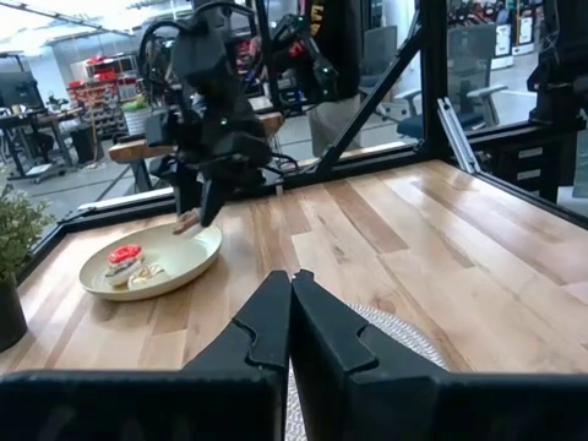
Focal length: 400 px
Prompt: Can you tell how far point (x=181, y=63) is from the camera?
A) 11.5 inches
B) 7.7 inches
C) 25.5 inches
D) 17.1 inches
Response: D

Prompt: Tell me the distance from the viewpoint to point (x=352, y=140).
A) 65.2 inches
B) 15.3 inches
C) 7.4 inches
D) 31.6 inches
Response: D

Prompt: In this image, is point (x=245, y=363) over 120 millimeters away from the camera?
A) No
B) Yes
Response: A

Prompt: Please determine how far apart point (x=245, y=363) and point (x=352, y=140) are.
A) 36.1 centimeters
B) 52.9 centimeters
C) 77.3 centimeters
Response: C

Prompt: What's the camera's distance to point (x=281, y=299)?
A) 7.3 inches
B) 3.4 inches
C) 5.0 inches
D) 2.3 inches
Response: B

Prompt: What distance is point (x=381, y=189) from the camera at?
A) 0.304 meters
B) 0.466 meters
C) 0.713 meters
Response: C

